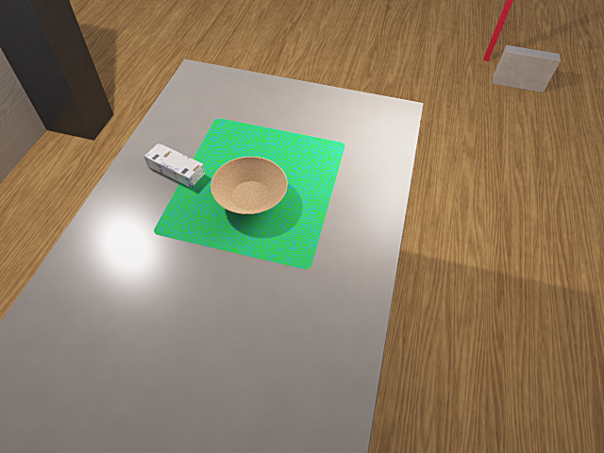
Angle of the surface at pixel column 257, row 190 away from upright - 90 degrees
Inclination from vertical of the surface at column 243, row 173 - 47 degrees
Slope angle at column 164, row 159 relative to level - 1 degree
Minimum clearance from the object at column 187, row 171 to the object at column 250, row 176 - 5.8 cm
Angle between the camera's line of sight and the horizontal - 54 degrees
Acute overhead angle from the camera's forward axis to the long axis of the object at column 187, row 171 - 62 degrees
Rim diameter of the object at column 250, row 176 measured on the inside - 18.9 cm
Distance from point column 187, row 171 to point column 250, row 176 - 16.6 cm
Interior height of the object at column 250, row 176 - 4.6 cm
